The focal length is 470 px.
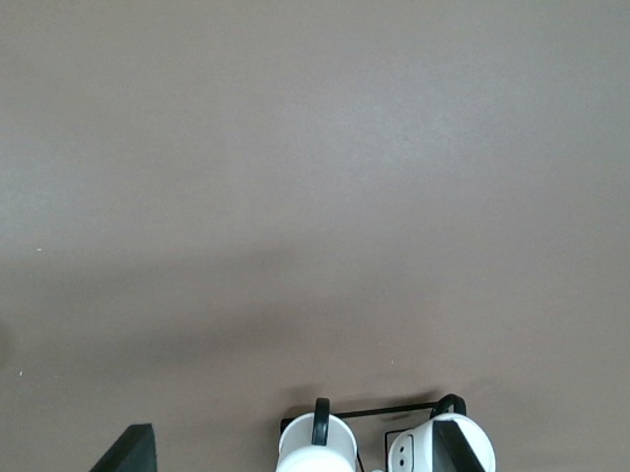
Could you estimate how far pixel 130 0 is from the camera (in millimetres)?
569

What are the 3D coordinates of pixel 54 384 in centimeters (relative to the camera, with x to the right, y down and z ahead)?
(-35.2, 20.0, 62.8)

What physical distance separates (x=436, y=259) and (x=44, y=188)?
0.50 meters

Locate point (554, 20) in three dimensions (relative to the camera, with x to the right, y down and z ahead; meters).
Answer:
(0.285, -0.257, 0.561)

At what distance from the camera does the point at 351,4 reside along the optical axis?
0.56m

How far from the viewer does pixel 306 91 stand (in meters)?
0.58

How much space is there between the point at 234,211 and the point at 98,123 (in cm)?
19.7

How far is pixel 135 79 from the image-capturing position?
1.901ft

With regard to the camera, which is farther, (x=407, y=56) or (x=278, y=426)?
(x=278, y=426)

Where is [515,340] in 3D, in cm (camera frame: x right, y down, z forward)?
(26.5, 13.8, 60.8)

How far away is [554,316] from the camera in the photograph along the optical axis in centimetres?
60.3

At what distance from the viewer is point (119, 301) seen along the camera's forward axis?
0.61 m

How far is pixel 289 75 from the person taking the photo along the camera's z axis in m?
0.57

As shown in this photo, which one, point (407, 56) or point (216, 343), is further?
point (216, 343)

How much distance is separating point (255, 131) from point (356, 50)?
155mm

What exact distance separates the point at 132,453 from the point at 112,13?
579mm

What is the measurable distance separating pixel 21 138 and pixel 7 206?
0.287 ft

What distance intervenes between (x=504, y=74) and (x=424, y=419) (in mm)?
456

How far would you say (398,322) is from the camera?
1.997 ft

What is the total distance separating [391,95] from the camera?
0.58 meters
